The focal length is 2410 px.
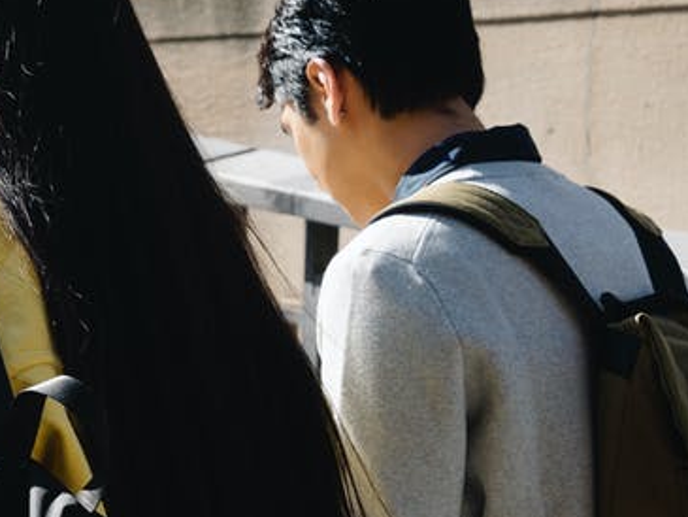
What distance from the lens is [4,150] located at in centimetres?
188

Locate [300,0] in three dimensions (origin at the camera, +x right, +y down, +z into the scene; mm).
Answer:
(-43, -252, 2380)

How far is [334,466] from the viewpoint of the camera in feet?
6.55

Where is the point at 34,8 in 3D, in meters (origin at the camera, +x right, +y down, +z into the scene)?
(-0.24, -0.20, 1.88)

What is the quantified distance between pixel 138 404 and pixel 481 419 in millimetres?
416

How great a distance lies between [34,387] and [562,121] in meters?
3.62

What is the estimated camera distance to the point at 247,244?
198 cm

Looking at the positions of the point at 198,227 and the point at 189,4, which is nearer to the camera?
the point at 198,227

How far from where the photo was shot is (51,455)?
1.77 metres

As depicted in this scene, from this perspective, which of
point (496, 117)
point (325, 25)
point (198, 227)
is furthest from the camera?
point (496, 117)

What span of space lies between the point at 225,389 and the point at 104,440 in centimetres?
15

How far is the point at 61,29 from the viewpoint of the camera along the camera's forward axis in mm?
1883

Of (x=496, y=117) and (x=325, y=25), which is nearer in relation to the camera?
(x=325, y=25)

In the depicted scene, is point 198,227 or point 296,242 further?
point 296,242

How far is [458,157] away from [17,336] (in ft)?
2.08

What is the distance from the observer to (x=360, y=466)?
2130 mm

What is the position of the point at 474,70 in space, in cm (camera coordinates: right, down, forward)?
(13, -18, 240)

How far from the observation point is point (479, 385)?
216 cm

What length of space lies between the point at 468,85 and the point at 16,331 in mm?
724

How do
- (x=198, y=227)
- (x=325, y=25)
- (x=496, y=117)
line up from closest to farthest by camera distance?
(x=198, y=227), (x=325, y=25), (x=496, y=117)

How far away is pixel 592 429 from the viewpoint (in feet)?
7.20

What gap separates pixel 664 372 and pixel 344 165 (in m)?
0.41

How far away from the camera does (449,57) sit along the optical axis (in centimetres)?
237
